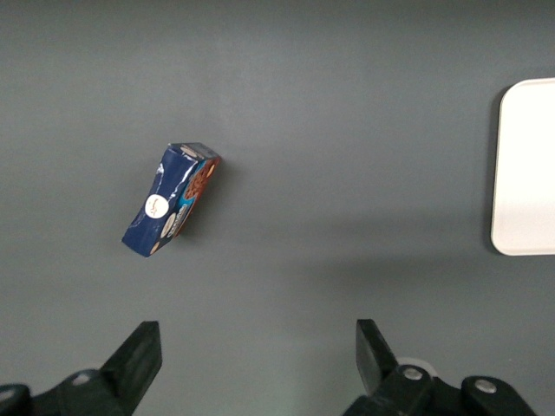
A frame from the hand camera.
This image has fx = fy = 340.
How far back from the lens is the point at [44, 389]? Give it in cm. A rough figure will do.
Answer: 53 cm.
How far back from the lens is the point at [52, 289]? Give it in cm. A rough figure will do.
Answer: 49 cm.
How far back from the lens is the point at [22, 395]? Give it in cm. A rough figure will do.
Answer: 10 cm.
